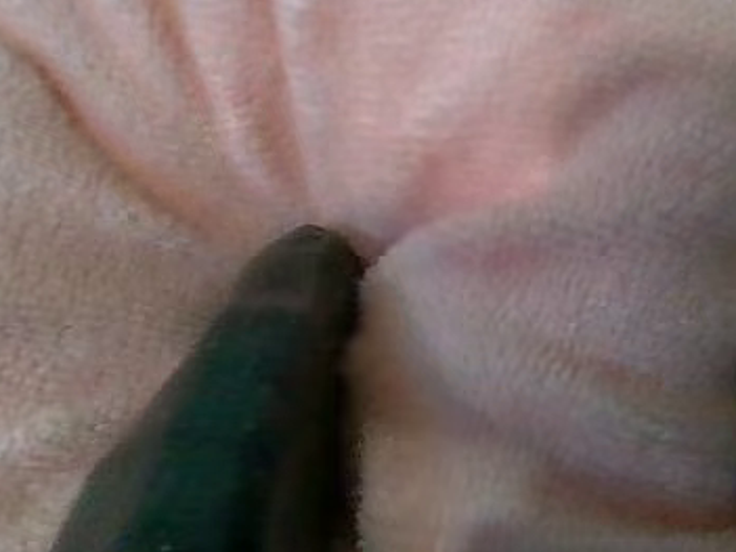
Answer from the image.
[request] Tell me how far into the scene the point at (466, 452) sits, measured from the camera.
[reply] 6.8 cm.
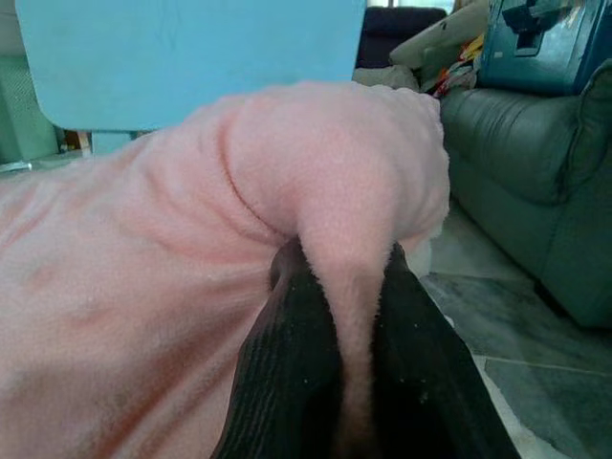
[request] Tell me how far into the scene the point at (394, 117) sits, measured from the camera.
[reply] 10.1 cm.
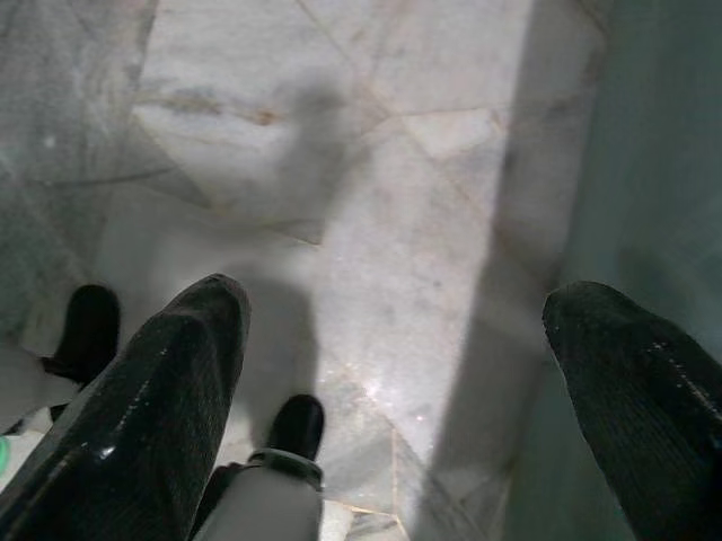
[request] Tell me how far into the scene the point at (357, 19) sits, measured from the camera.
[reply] 71.5 cm.
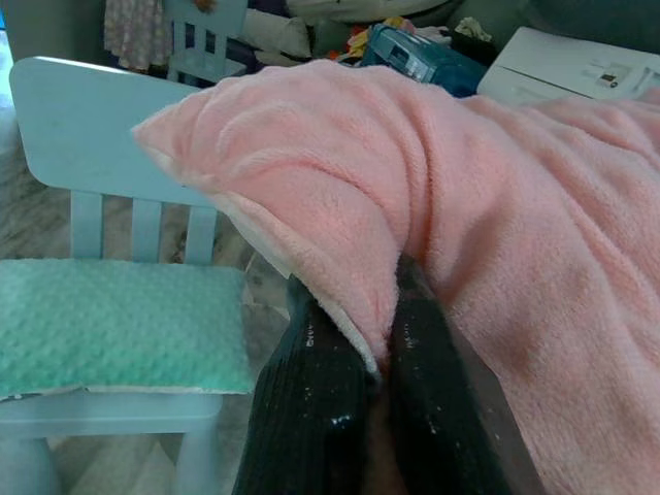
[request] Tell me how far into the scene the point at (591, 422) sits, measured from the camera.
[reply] 7.0 cm.
